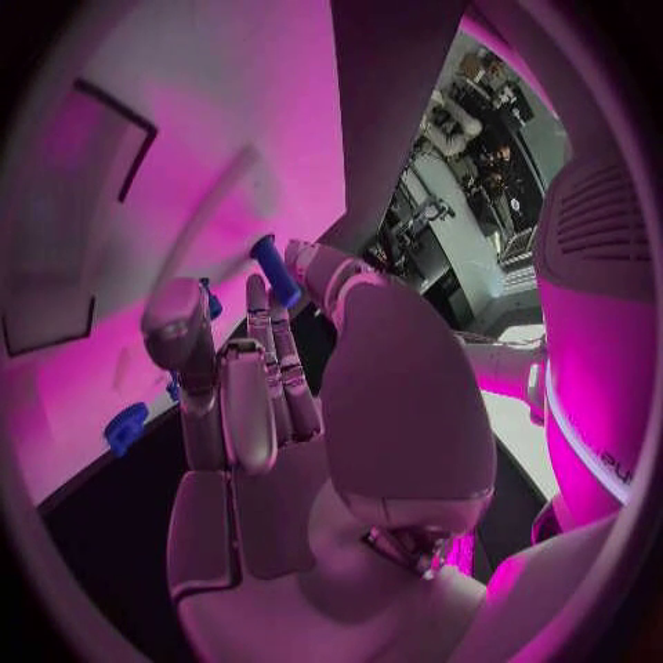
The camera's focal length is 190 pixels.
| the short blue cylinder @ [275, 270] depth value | 12.3 centimetres. |
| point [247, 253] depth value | 12.7 centimetres. |
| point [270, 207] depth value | 11.0 centimetres. |
